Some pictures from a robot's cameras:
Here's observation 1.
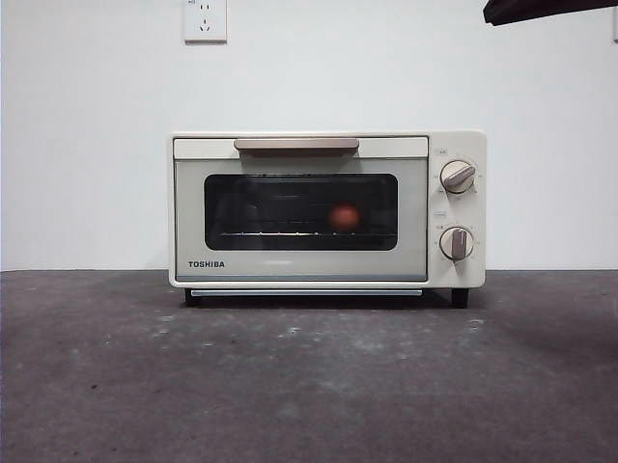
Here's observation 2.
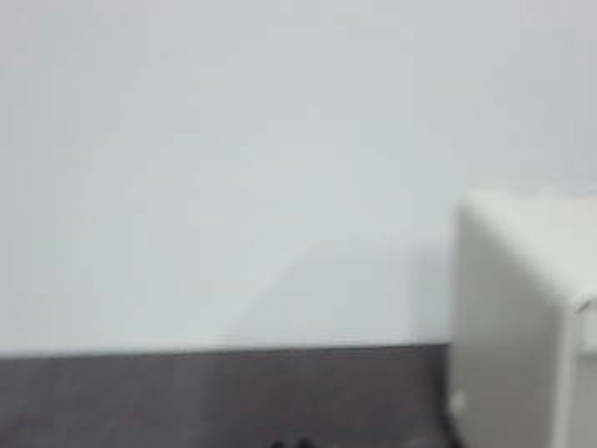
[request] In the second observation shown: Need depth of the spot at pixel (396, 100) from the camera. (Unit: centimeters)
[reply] 71.2 centimeters
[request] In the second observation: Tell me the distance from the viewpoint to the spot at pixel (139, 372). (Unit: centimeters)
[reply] 72.8 centimeters
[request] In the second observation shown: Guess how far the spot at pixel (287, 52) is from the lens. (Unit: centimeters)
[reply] 69.7 centimeters
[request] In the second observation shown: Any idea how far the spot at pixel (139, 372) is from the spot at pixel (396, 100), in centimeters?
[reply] 35.7 centimeters
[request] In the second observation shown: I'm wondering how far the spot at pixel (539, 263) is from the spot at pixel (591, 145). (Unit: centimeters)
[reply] 39.2 centimeters
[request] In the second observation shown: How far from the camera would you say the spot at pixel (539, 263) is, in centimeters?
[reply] 38.1 centimeters
